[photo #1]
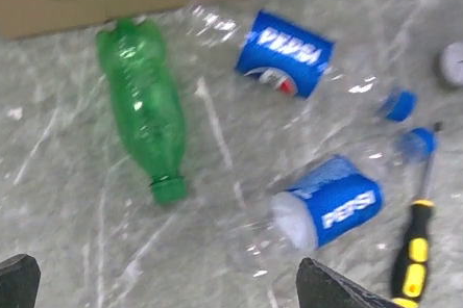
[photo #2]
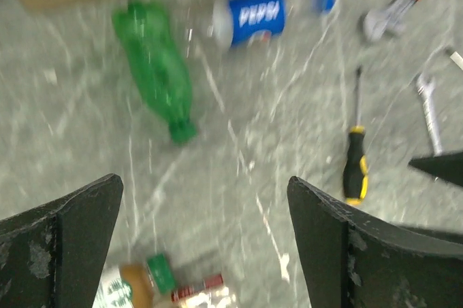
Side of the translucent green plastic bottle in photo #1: left.
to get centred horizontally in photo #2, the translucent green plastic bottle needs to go right.
